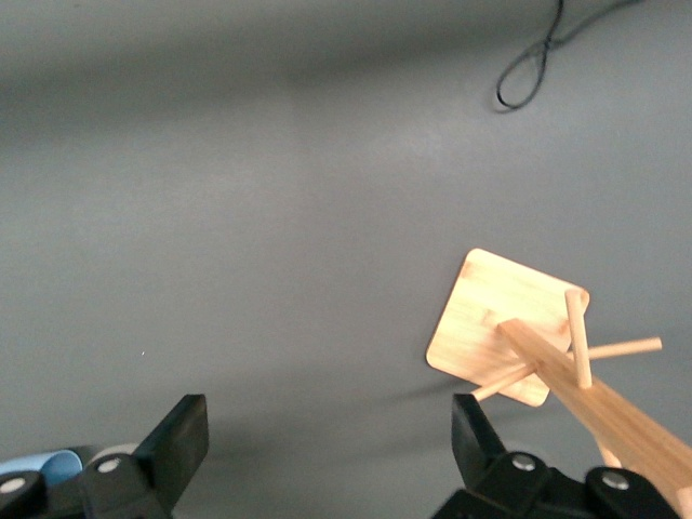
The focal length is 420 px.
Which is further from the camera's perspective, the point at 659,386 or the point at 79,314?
the point at 79,314

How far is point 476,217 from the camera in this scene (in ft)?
1.720

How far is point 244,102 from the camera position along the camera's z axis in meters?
0.535

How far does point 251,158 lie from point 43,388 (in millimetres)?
442

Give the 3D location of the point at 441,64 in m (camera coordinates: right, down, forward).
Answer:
(0.114, -0.243, 0.513)

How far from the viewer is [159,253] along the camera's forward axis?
1.838 feet

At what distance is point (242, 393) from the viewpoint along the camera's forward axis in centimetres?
56.7

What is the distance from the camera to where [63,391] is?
58.7 cm

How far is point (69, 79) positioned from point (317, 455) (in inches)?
23.76

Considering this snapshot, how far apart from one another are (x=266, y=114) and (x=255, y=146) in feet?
0.142

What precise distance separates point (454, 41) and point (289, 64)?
0.679 feet

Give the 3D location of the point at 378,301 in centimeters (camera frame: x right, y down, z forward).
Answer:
(3.9, 5.2, 54.2)

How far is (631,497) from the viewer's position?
0.299 feet

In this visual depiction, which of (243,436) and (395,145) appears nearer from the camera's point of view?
(395,145)

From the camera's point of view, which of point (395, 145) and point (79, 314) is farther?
point (79, 314)

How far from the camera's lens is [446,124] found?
0.518m

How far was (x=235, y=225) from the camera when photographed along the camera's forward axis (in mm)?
549

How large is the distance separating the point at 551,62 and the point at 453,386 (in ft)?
1.383

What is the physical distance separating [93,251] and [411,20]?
0.515m

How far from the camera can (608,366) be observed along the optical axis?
526 millimetres

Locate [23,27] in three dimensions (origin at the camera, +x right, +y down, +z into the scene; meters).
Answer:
(-0.430, -0.309, 0.550)
